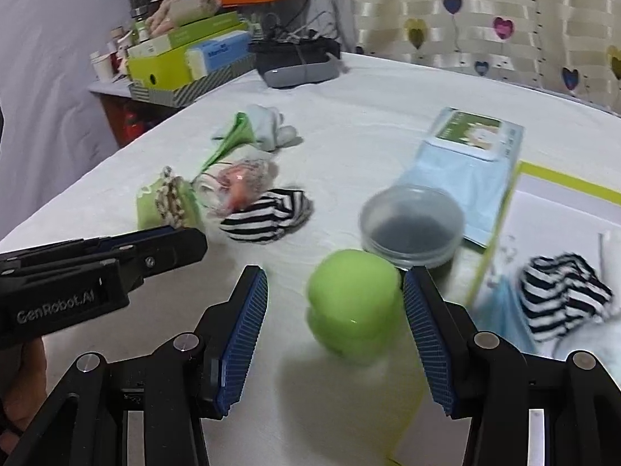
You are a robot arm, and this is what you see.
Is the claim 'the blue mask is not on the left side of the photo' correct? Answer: yes
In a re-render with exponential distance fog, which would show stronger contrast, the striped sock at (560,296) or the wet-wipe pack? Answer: the striped sock
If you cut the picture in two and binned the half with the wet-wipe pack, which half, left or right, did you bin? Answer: right
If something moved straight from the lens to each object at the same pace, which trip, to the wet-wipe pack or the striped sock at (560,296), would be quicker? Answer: the striped sock
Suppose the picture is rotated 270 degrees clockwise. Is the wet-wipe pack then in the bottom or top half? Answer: top
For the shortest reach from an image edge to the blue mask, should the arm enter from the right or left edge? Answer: right
